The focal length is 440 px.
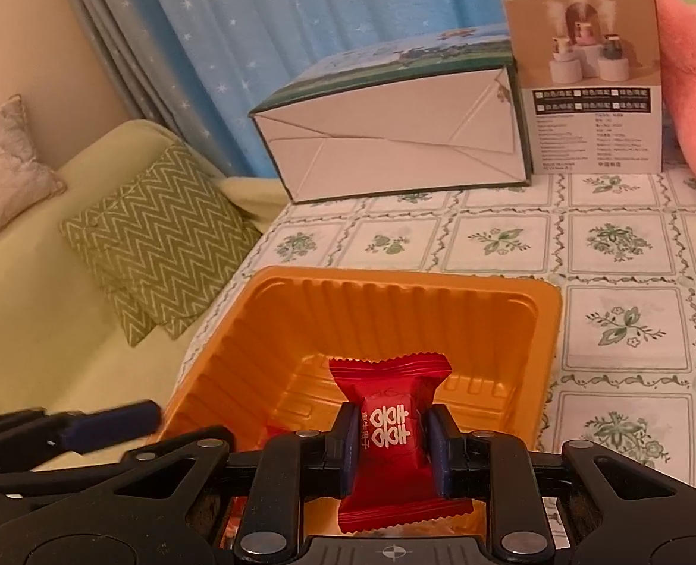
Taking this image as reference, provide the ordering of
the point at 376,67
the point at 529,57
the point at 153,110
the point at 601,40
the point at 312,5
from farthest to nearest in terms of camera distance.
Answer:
1. the point at 153,110
2. the point at 312,5
3. the point at 376,67
4. the point at 529,57
5. the point at 601,40

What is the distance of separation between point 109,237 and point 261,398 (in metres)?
0.86

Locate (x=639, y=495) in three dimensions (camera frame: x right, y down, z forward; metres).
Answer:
(0.053, 0.039, 0.062)

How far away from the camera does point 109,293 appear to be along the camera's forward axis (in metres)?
1.04

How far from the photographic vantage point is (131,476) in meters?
0.07

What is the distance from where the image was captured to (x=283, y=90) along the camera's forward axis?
47.8cm

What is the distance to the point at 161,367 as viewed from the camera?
953mm

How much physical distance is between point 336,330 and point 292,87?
30.6 cm

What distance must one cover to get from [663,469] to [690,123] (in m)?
0.31

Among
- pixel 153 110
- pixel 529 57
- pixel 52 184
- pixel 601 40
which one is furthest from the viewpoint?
pixel 153 110

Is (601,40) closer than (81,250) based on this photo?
Yes

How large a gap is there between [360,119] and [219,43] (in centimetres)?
78.8

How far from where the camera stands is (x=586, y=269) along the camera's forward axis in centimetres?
29.6

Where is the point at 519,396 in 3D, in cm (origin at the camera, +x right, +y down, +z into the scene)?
(7.6, 5.1, 18.4)

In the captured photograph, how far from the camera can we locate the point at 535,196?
37.9 cm

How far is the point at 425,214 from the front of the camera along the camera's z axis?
1.368 feet

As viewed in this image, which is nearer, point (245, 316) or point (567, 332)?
point (567, 332)

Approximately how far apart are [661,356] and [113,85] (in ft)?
5.21

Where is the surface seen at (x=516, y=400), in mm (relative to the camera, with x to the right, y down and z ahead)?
(80, 57, 198)

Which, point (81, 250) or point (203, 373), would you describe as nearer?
point (203, 373)

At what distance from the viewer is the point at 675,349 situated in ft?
0.72

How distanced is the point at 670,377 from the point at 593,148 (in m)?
0.24

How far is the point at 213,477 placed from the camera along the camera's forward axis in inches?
3.05
